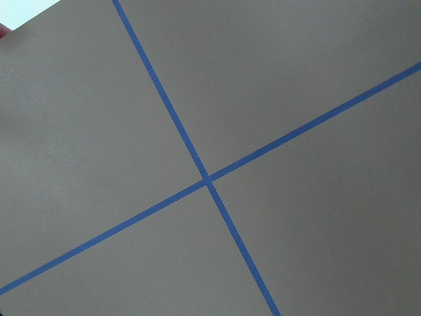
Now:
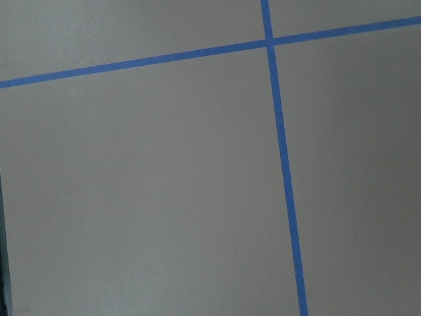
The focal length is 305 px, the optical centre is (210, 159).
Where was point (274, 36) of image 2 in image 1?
[209, 174]
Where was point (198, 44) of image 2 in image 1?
[151, 202]
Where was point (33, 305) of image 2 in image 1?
out of view
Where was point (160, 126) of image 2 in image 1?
[143, 283]
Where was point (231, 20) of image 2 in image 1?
[170, 173]
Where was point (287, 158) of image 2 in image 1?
[259, 274]
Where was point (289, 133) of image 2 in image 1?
[253, 252]
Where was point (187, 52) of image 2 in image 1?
[143, 212]
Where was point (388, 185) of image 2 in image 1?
[353, 268]
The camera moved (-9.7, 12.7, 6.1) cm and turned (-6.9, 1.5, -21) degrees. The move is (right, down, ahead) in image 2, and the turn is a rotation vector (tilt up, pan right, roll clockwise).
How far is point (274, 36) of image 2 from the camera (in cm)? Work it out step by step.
Match in image 1: (209, 174)
Lens distortion: small
Without the rotation = (209, 174) rotated by (6.9, -1.5, 21) degrees = (203, 135)
Disparity in y = 135 - 36 = 99 px
Pixels from centre = 135 - 159 = -24 px
Depth = (focal length × move down - pixels from centre × move ahead) / disparity = (305 × 12.7 - (-24) × 6.1) / 99 = (3873.5 - (-146.4)) / 99 = 4019.9 / 99 = 40.6 cm
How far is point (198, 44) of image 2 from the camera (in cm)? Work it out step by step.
Match in image 1: (151, 202)
Lens distortion: small
Without the rotation = (151, 202) rotated by (6.9, -1.5, 21) degrees = (138, 141)
Disparity in y = 141 - 44 = 97 px
Pixels from centre = 141 - 159 = -18 px
Depth = (focal length × move down - pixels from centre × move ahead) / disparity = (305 × 12.7 - (-18) × 6.1) / 97 = (3873.5 - (-109.8)) / 97 = 3983.3 / 97 = 41.1 cm
